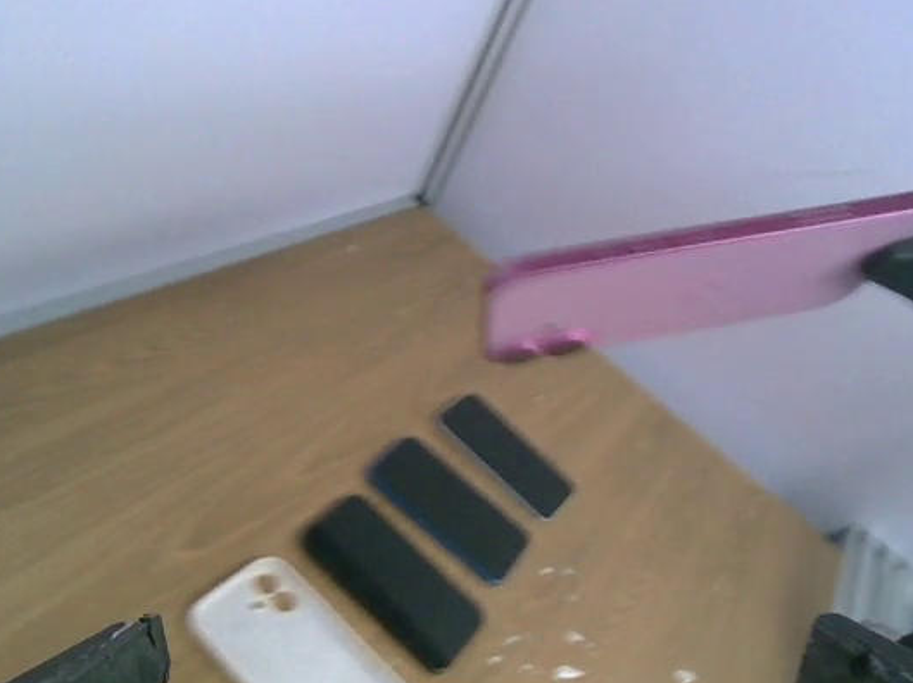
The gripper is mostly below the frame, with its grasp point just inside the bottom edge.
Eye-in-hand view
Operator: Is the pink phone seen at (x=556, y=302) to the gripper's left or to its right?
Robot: The answer is right.
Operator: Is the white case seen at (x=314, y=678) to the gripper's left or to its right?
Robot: The answer is left.
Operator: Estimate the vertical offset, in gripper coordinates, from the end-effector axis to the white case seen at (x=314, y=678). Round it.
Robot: Move the gripper 0.27 m down.
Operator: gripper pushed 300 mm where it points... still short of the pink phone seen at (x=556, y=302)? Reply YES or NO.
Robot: NO
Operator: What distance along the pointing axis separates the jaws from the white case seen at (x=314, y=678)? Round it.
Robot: It's 0.26 m.
